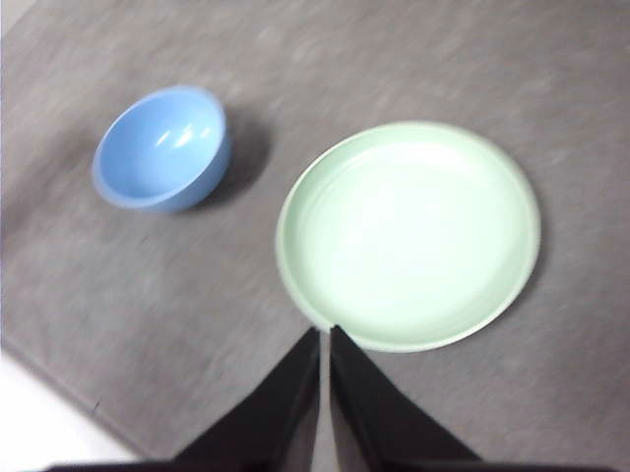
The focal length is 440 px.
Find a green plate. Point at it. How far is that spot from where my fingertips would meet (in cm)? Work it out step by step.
Where the fingertips would meet: pixel (326, 341), depth ≈ 12.3 cm
Green plate: pixel (409, 234), depth ≈ 36.9 cm
Forward = object depth - fingertip depth = 36.9 - 12.3 = 24.6 cm
Right of the fingertips ≈ 7.1 cm
Down from the fingertips ≈ -3.0 cm
Total distance = √(forward² + right² + down²) = √(24.6² + 7.1² + (-3.0)²) = 25.8 cm
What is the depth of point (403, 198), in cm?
38.5
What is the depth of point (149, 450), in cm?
35.0
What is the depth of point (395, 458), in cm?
6.6
